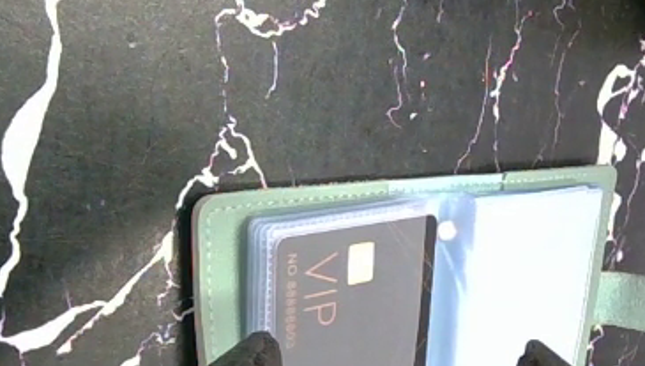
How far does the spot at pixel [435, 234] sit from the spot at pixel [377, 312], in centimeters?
About 2.8 cm apart.
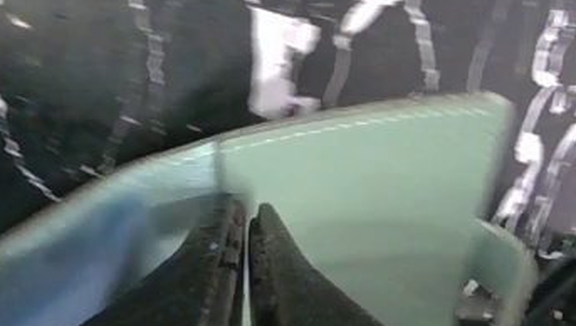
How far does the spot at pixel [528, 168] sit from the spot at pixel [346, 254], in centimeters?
About 15.6 cm apart.
